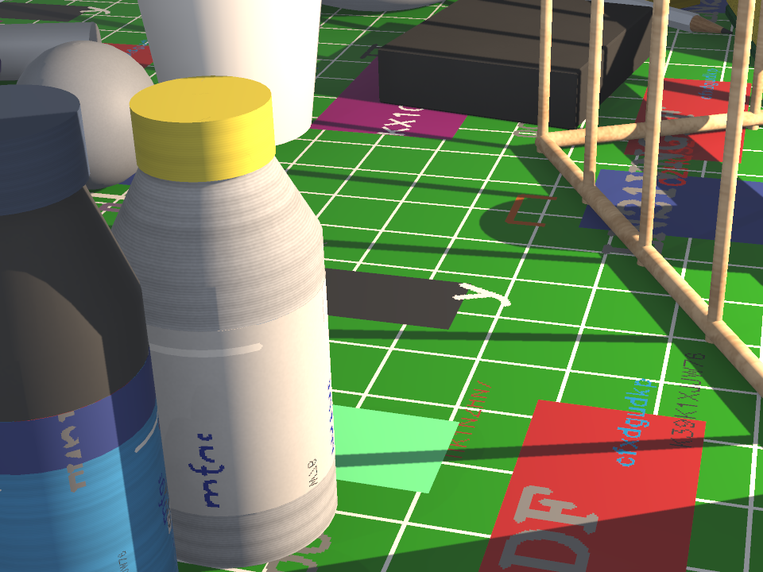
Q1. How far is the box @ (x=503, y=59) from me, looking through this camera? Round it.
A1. Approx. 56 centimetres.

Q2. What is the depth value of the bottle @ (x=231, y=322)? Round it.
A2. Approx. 27 centimetres.

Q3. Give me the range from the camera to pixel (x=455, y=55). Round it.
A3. Approx. 56 centimetres.

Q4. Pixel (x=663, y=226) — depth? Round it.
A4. Approx. 46 centimetres.

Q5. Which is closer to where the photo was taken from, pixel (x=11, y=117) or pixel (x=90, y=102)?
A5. Pixel (x=11, y=117).

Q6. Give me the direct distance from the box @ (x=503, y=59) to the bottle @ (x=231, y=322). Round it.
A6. Approx. 31 centimetres.

